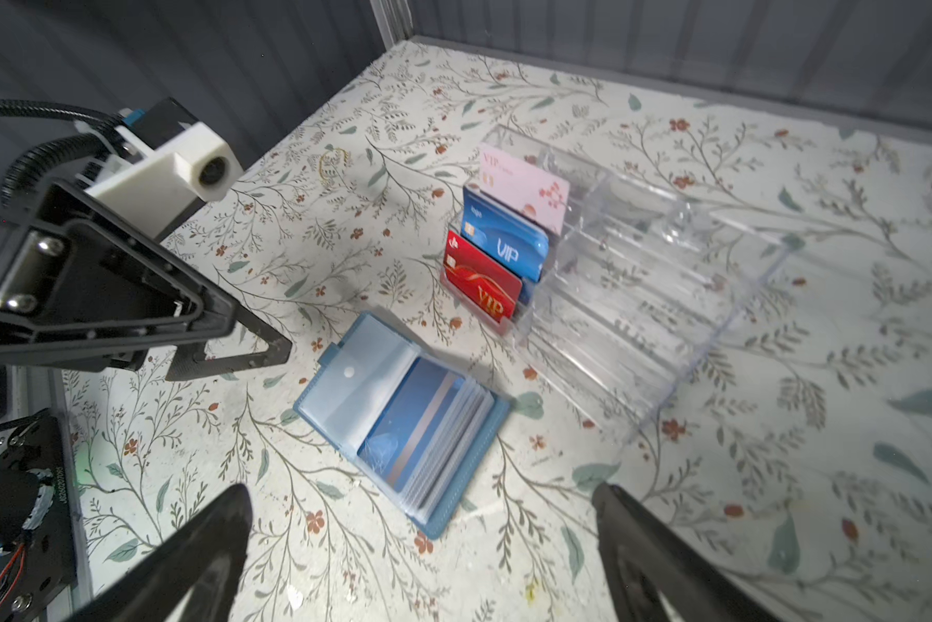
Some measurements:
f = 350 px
Advancing 5 centimeters: do the gripper fingertips pass the blue credit card at <408, 427>?
nope
Are the gripper's fingertips right or left of the slate-blue card holder at <477, 459> from this viewpoint?
left
quick one: in the image, would the red VIP card at <484, 289> go down or up to get to the pink-white card at <525, 187>?
up
The slate-blue card holder at <477, 459> is the goal: which vertical direction on screen gets the red VIP card at <484, 289> there?
down
Right or left — which way should the gripper go to back away from the pink-white card at <525, 187>?
left
